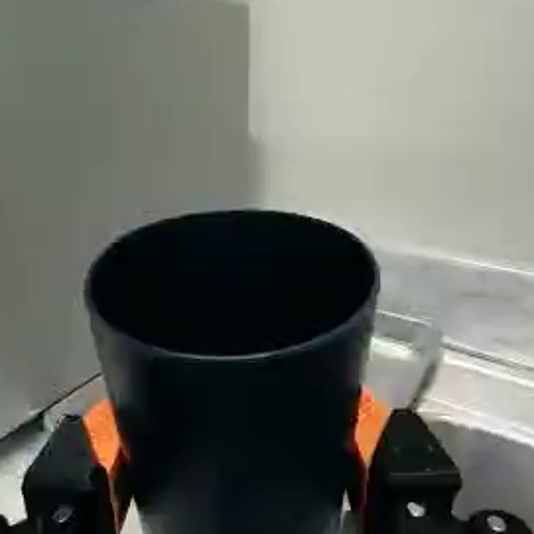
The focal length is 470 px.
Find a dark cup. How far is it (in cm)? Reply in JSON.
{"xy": [231, 318], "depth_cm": 17.8}
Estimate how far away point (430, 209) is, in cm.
49.5
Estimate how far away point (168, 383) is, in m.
0.10
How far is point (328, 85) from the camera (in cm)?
50.4
